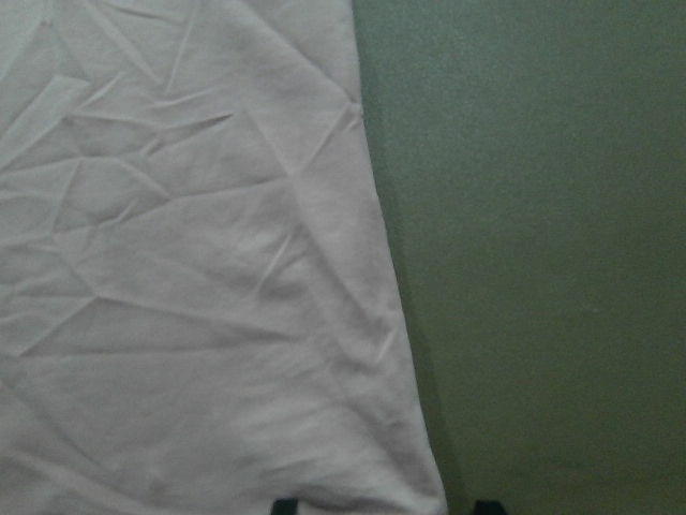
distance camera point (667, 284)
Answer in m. I'd say 0.155 m.
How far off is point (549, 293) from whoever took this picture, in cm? About 15.6 cm from the camera.
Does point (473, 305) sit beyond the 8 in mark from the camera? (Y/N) N
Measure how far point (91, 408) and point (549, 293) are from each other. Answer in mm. That's roughly 150 mm.
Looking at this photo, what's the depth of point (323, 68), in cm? Its depth is about 17.6 cm.
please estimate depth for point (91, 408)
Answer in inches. Its depth is about 6.2 in.
